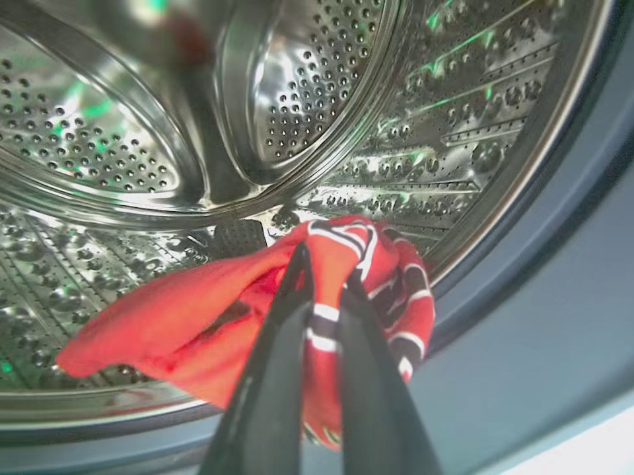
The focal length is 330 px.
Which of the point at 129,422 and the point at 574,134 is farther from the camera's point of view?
the point at 129,422

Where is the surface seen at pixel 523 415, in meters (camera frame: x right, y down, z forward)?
(0.093, 0.081, 0.142)

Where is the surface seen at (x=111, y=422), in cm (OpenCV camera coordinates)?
(-11.6, 10.5, 18.6)

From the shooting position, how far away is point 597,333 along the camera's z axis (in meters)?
0.122

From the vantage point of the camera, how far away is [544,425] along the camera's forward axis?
0.136 meters

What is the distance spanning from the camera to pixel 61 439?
169mm

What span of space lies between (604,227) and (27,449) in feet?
0.915

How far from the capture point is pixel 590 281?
0.125 metres

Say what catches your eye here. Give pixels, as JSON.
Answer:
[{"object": "steel drum", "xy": [72, 132]}, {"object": "red garment", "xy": [191, 323]}]

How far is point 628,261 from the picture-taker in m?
0.112

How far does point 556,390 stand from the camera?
0.438 feet

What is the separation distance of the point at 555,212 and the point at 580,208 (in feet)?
0.036

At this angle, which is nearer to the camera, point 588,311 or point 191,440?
point 588,311

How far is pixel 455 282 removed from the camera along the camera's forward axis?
0.188 meters

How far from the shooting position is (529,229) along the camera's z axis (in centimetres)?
14.9

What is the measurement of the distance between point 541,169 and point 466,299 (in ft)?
0.253

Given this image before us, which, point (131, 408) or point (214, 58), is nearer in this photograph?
point (131, 408)
